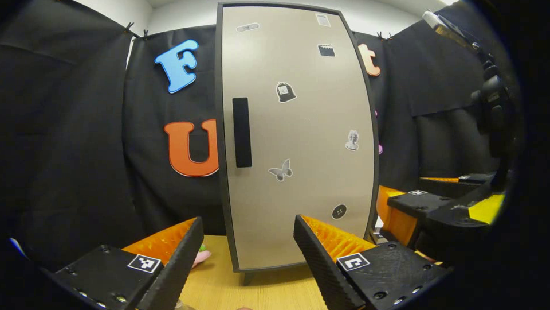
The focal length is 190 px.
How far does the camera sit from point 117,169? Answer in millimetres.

596

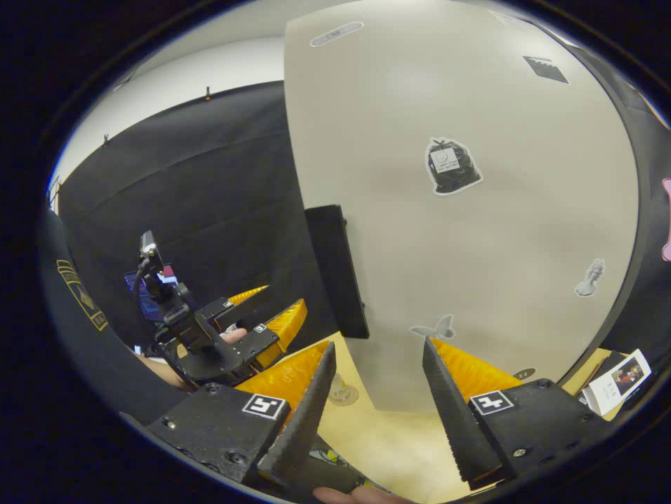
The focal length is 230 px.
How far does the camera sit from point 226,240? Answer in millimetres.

773

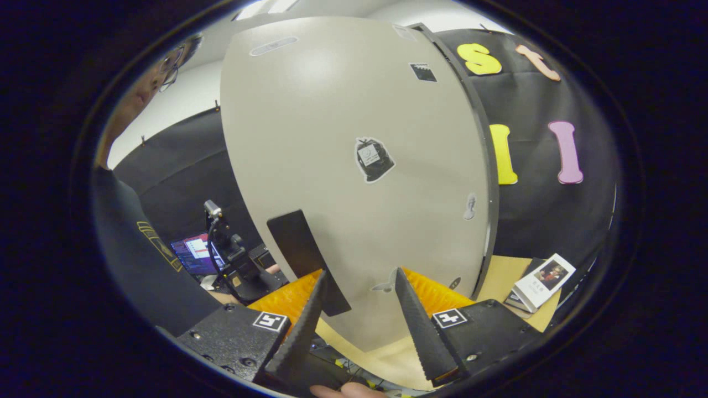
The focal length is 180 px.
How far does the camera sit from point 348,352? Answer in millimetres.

352

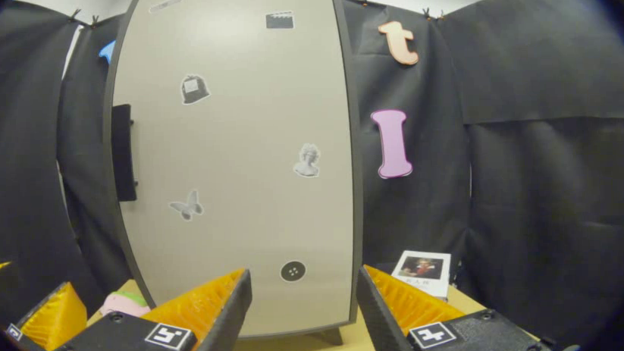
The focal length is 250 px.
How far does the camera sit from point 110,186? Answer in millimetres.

235

